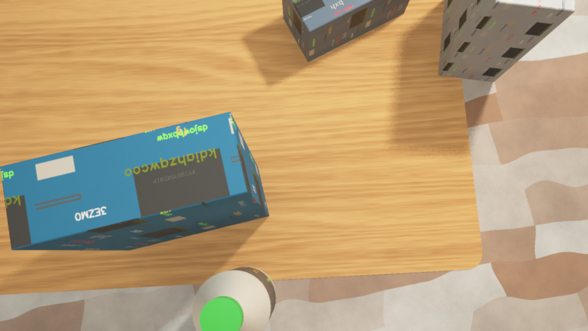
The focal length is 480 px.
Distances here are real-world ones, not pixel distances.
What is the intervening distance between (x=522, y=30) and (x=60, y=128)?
0.49 metres

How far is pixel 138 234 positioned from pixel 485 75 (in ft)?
1.30

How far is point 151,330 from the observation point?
508 millimetres

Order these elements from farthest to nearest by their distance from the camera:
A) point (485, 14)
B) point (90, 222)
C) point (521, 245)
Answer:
point (521, 245) → point (485, 14) → point (90, 222)

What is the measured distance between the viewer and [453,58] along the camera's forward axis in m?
0.50

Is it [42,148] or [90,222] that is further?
[42,148]

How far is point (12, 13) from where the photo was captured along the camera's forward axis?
1.875 ft

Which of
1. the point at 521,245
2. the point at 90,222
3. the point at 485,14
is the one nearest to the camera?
the point at 90,222

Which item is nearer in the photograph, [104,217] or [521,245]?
[104,217]

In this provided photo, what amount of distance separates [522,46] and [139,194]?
370mm

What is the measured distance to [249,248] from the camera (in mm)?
520

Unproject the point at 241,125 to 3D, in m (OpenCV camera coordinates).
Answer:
(-0.059, -0.045, 0.544)

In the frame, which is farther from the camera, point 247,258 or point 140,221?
point 247,258

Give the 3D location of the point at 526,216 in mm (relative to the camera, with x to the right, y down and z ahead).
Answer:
(252, 55, 524)

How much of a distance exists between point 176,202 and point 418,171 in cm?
30.7

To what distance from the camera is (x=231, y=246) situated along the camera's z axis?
0.52 metres

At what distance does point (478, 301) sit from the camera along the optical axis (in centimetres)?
50.9

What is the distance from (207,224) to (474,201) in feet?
0.94

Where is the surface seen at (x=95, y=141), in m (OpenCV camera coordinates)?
(-0.223, -0.027, 0.543)

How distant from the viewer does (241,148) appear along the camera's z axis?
0.34 meters

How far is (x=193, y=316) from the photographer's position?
0.39 metres

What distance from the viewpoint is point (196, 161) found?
316mm

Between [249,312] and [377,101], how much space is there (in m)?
0.29
